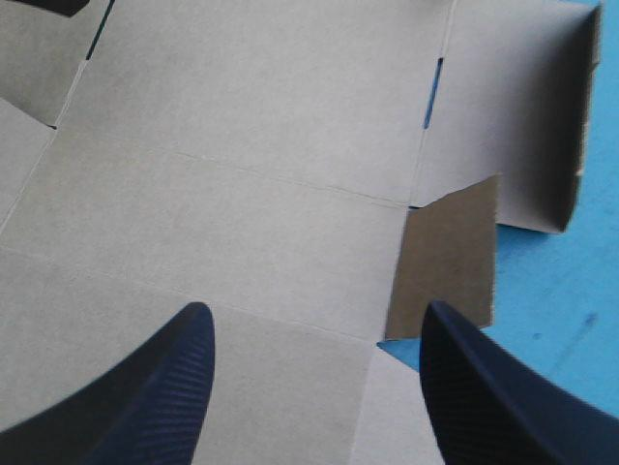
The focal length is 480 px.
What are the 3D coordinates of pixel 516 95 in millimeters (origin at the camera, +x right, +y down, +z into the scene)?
(158, -87, 364)

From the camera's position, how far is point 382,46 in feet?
1.25

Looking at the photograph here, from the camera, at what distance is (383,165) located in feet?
1.16

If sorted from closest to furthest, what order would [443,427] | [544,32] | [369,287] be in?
1. [443,427]
2. [369,287]
3. [544,32]

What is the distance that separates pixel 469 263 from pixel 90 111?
11.69 inches

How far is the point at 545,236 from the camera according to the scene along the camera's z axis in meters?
0.34

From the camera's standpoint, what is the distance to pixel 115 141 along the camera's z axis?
1.192 feet

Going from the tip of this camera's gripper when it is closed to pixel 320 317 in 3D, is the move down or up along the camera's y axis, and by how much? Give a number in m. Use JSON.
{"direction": "down", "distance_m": 0.041}

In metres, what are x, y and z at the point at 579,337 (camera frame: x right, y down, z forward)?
(0.178, 0.084, 0.317)

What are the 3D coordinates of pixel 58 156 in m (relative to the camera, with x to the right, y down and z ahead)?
(-0.188, -0.040, 0.362)

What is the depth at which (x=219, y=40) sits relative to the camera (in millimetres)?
385

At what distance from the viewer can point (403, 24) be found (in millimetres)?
384

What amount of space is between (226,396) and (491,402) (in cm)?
26.3

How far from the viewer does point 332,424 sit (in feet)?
1.01

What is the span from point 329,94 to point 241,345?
0.20 meters

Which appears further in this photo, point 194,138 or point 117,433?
point 194,138

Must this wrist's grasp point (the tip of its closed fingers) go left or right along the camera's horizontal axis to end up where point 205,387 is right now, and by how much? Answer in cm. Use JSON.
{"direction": "left", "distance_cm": 2.6}

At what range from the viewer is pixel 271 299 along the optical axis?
328 mm

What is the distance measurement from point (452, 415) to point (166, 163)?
0.30 meters

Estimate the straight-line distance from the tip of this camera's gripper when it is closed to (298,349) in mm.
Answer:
206

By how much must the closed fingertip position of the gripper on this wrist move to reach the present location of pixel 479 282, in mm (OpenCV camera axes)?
(87, 5, 127)

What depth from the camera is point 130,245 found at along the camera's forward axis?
1.118 feet

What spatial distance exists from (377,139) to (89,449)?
1.042ft

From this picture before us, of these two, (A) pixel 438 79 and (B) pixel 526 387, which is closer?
(B) pixel 526 387

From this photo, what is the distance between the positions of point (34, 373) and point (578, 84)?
1.437ft

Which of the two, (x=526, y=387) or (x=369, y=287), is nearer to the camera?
(x=526, y=387)

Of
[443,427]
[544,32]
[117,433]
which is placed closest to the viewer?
[117,433]
